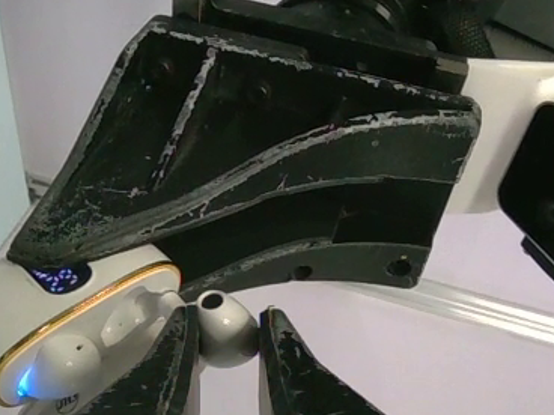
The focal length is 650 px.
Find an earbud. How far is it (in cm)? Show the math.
Position in the image: (229, 327)
Edge pixels: (225, 294), (231, 366)
Apparent span = sqrt((231 - 225)^2 + (366 - 294)^2) = 72 px
Physical span: about 1.6 cm
Depth = focal length * physical span / apparent span = 650 * 1.6 / 72 = 14.4 cm
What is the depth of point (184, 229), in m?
0.165
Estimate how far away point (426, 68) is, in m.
0.183
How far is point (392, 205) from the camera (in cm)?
19.4
